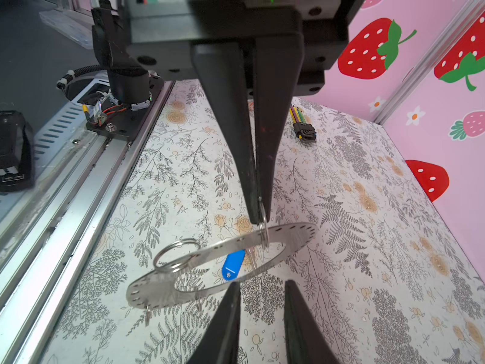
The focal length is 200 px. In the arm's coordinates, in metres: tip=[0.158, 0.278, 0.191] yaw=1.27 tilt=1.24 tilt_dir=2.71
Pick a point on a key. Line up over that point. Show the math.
Key: pixel (232, 264)
Where the gripper would land: (198, 342)
Gap right in the picture ≈ 0.029 m
Gap up in the picture ≈ 0.080 m
Picture right, in the arm's axes = (cos(yaw), sin(yaw)) = (cos(1.27), sin(1.27)) = (0.296, 0.955)
Picture up, in the arm's axes = (-sin(yaw), cos(yaw)) = (-0.955, 0.296)
Move = gap right × picture right + gap up × picture up = 0.029 × (0.296, 0.955) + 0.080 × (-0.955, 0.296) = (-0.068, 0.051) m
New position = tip + move = (0.158, 0.278) + (-0.068, 0.051) = (0.090, 0.329) m
Distance to move = √((-0.068)² + 0.051²) = 0.085 m
Already lined up (within 0.02 m)? 0.085 ≥ 0.02, so no
